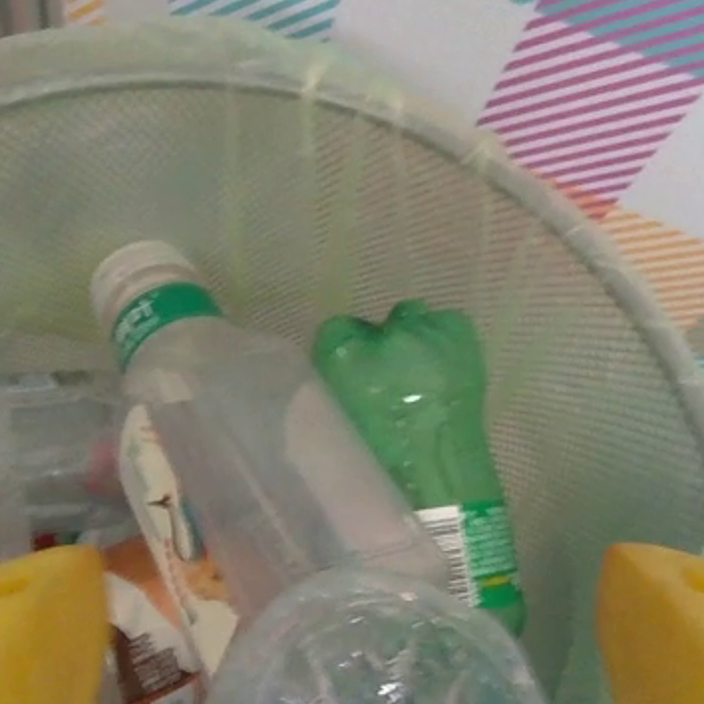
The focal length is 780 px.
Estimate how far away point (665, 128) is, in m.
0.382
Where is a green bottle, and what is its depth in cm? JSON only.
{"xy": [406, 378], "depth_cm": 25.8}
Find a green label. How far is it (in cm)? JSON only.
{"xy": [172, 301], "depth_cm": 26.1}
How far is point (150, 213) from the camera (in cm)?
27.8
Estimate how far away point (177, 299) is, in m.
0.262
